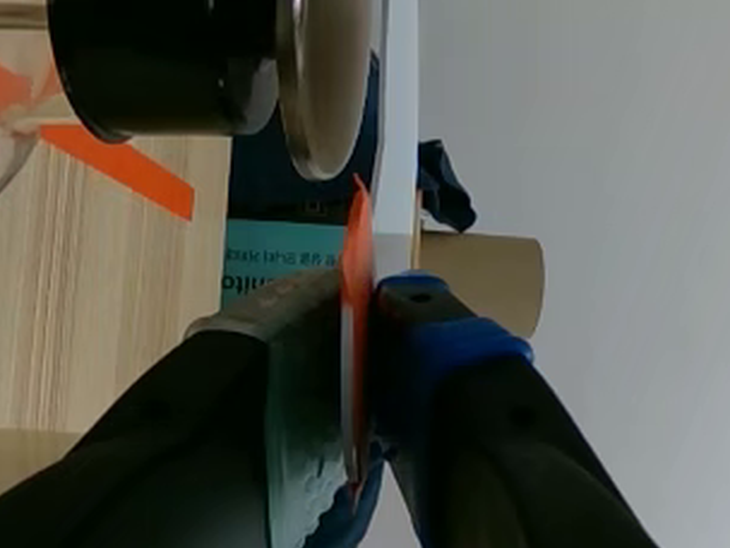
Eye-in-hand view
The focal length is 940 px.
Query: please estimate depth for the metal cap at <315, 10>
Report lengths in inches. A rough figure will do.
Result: It's 6 in away.
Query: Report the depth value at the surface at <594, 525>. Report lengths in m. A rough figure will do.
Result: 0.07 m.
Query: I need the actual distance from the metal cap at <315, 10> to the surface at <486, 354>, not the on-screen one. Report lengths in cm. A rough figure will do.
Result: approx 7 cm
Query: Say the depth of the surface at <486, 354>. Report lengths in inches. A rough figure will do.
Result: I'd say 4 in.
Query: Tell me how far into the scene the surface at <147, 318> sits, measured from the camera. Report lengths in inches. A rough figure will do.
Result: Maybe 19 in.
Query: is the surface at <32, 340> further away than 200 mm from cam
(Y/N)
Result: Y
